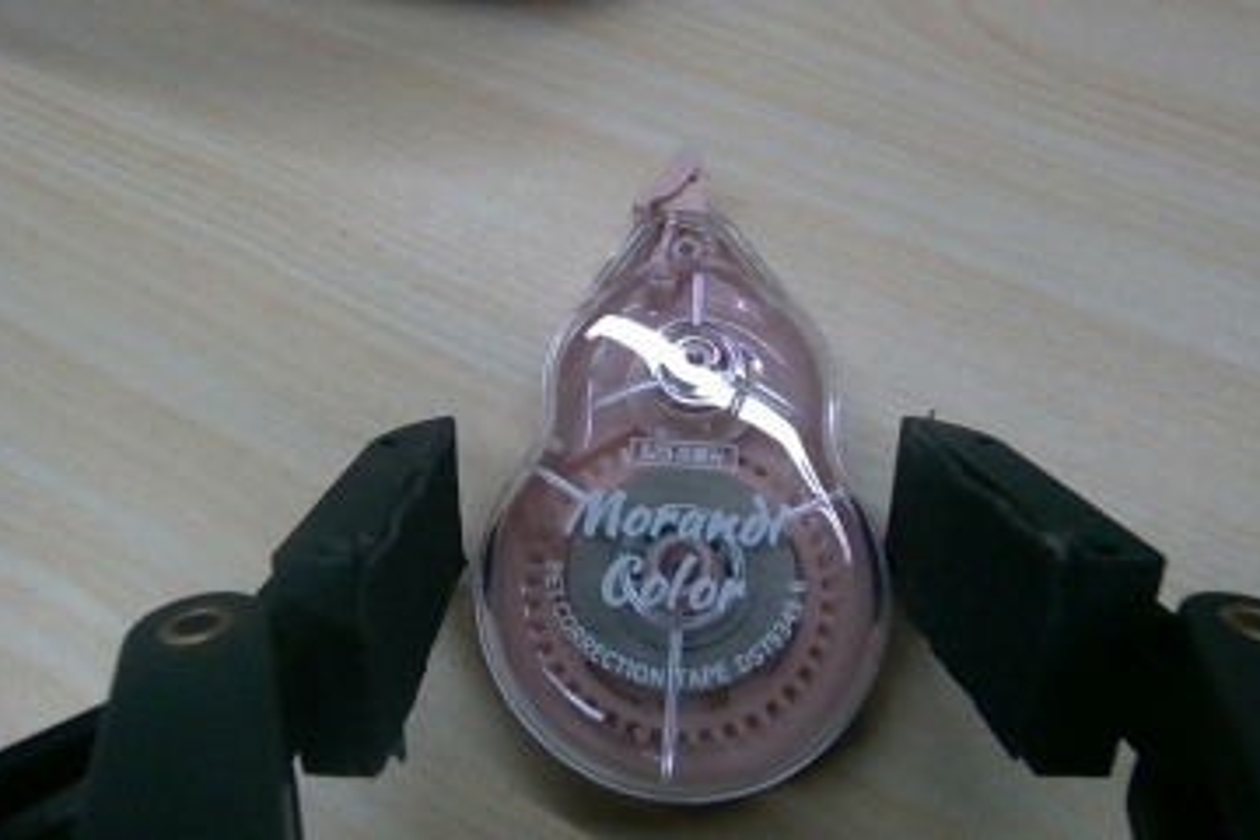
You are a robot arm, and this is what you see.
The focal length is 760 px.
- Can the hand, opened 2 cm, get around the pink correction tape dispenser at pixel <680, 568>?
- No.
